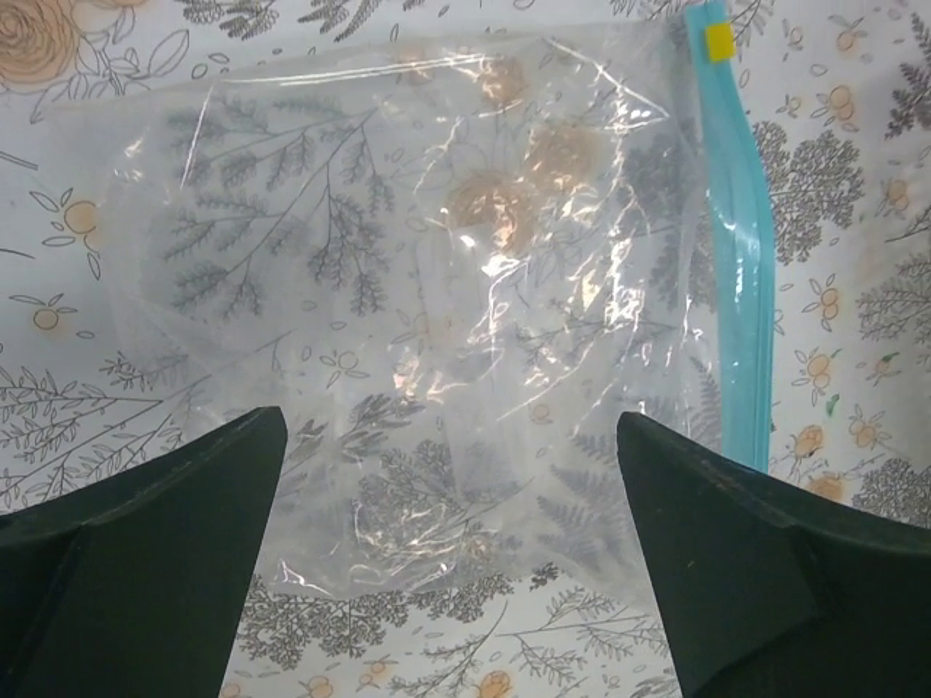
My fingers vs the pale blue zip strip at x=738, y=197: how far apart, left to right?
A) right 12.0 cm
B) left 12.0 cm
A) right 12.0 cm
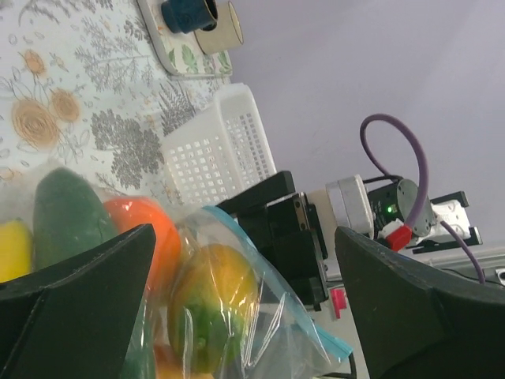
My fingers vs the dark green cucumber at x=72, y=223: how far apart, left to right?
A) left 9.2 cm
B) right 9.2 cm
A) left 9.2 cm
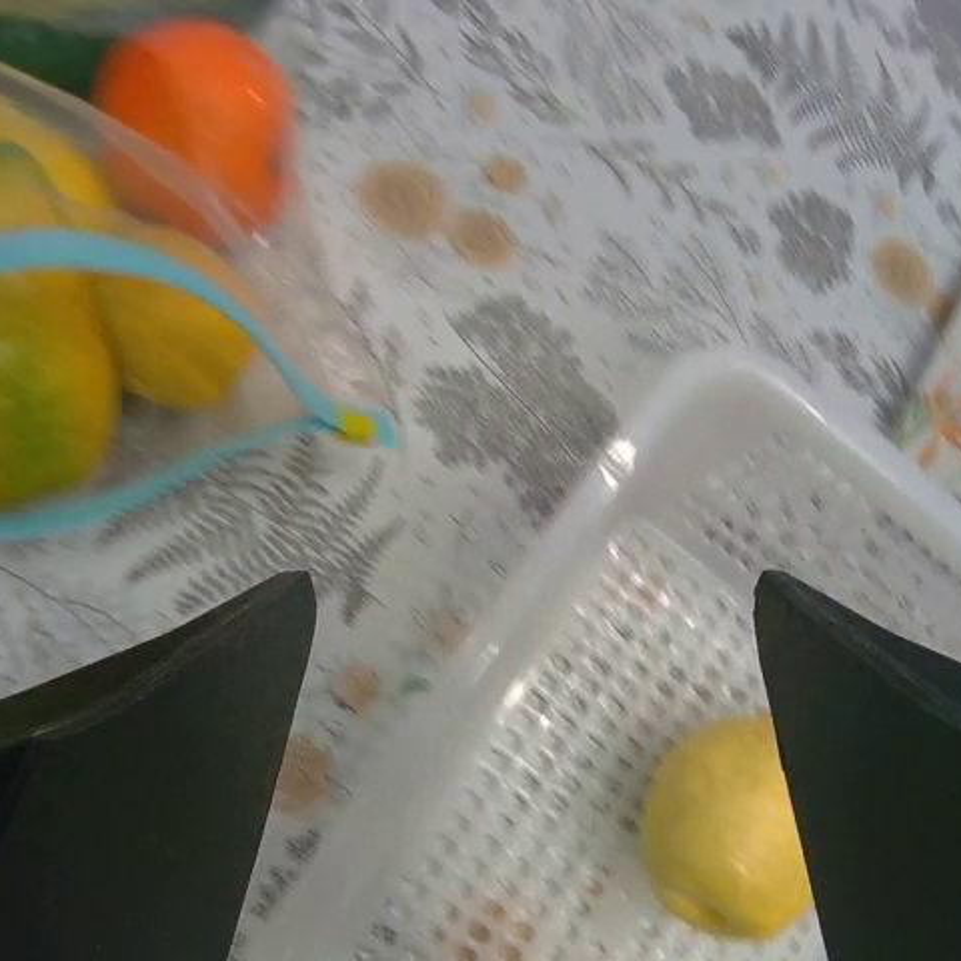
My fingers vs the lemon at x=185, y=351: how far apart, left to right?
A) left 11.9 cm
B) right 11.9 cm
A) left 11.9 cm
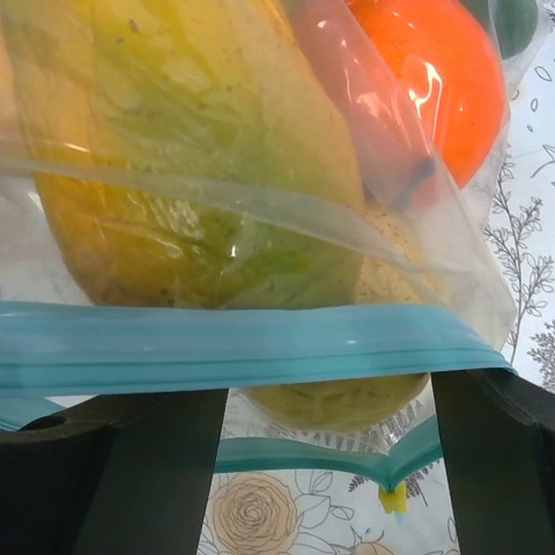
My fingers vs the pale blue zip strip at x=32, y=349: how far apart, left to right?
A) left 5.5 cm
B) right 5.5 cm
A) left 5.5 cm
